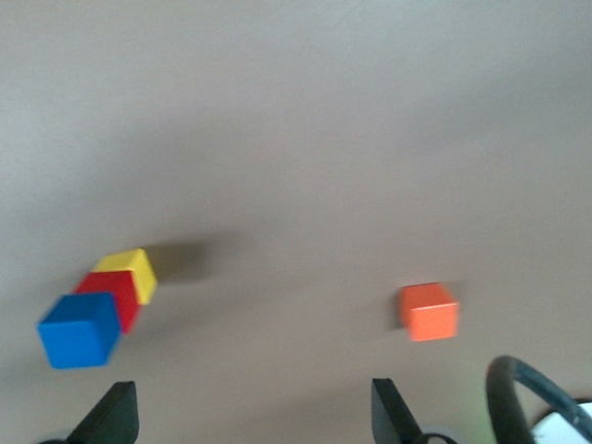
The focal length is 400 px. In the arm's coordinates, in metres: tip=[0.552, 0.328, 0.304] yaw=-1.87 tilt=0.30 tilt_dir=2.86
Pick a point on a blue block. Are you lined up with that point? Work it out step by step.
Blue block: at (79, 329)
Where the gripper would land: (266, 182)
Error right in the image ≈ -0.159 m
Error up in the image ≈ -0.085 m
Image right, in the arm's axes = (cos(yaw), sin(yaw)) = (cos(-1.87), sin(-1.87)) = (-0.295, -0.956)
Image up, in the arm's axes = (-sin(yaw), cos(yaw)) = (0.956, -0.295)
Move = error right × image right + error up × image up = -0.159 × (-0.295, -0.956) + (-0.085) × (0.956, -0.295) = (-0.034, 0.177) m
New position = tip + move = (0.552, 0.328) + (-0.034, 0.177) = (0.518, 0.505) m
Length of the move = √((-0.034)² + 0.177²) = 0.180 m
Lined up (within 0.02 m)? 0.180 ≥ 0.02, so no
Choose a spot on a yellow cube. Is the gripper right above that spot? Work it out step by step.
Yellow cube: at (132, 260)
Where the gripper would land: (266, 182)
Error right in the image ≈ -0.151 m
Error up in the image ≈ -0.078 m
Image right, in the arm's axes = (cos(yaw), sin(yaw)) = (cos(-1.87), sin(-1.87)) = (-0.295, -0.956)
Image up, in the arm's axes = (-sin(yaw), cos(yaw)) = (0.956, -0.295)
Move = error right × image right + error up × image up = -0.151 × (-0.295, -0.956) + (-0.078) × (0.956, -0.295) = (-0.030, 0.167) m
New position = tip + move = (0.552, 0.328) + (-0.030, 0.167) = (0.522, 0.495) m
Length of the move = √((-0.030)² + 0.167²) = 0.170 m
Lined up (within 0.02 m)? 0.170 ≥ 0.02, so no
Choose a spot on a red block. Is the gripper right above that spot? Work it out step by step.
Red block: at (116, 282)
Where the gripper would land: (266, 182)
Error right in the image ≈ -0.151 m
Error up in the image ≈ -0.080 m
Image right, in the arm's axes = (cos(yaw), sin(yaw)) = (cos(-1.87), sin(-1.87)) = (-0.295, -0.956)
Image up, in the arm's axes = (-sin(yaw), cos(yaw)) = (0.956, -0.295)
Move = error right × image right + error up × image up = -0.151 × (-0.295, -0.956) + (-0.080) × (0.956, -0.295) = (-0.032, 0.168) m
New position = tip + move = (0.552, 0.328) + (-0.032, 0.168) = (0.520, 0.496) m
Length of the move = √((-0.032)² + 0.168²) = 0.171 m
Lined up (within 0.02 m)? 0.171 ≥ 0.02, so no
